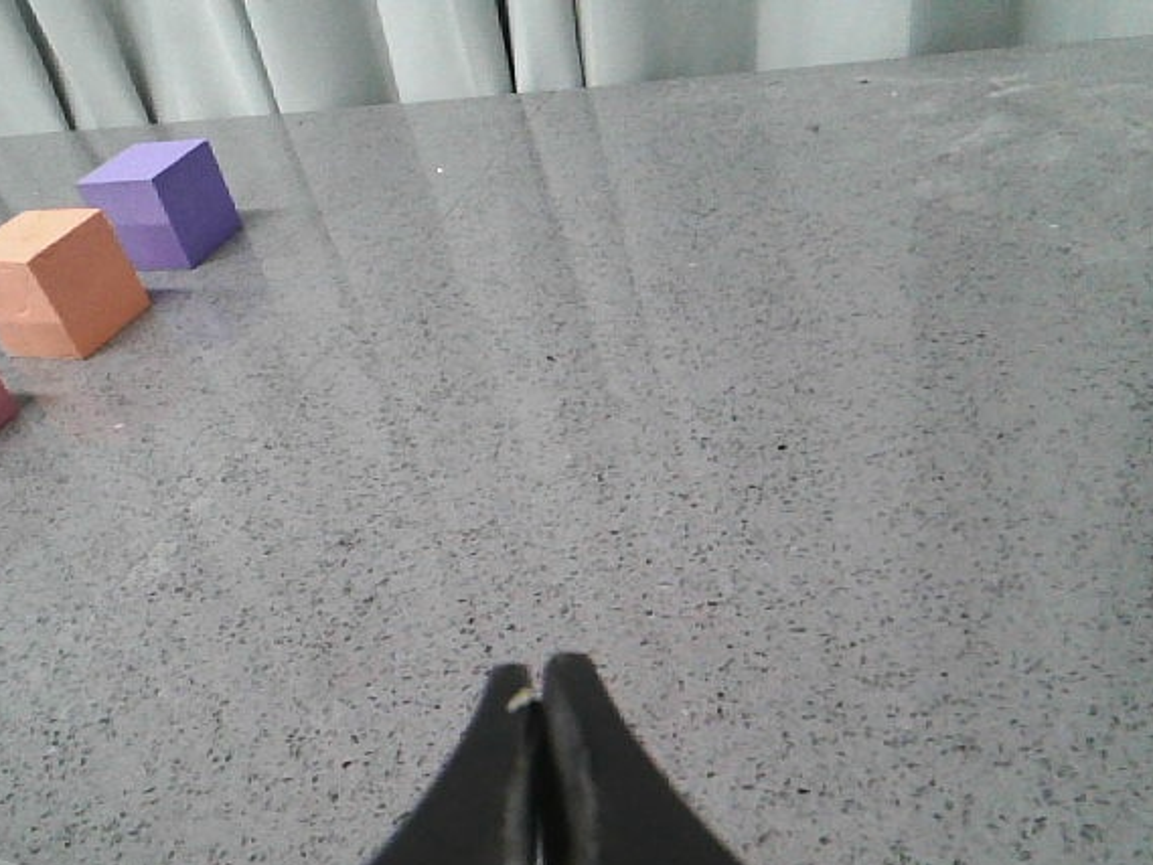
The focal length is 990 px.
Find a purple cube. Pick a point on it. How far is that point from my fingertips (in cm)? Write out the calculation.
Where the fingertips would meet: pixel (556, 734), depth ≈ 11.7 cm
Purple cube: pixel (163, 191), depth ≈ 60.9 cm
Ahead = object depth − fingertip depth = 60.9 − 11.7 = 49.2 cm
Right of the fingertips ≈ -23.7 cm
Down from the fingertips ≈ -19.9 cm
Total distance = √(ahead² + right² + down²) = √(49.2² + (-23.7)² + (-19.9)²) = 58.1 cm
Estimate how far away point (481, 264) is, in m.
0.543
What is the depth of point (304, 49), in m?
0.810
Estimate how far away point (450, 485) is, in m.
0.390
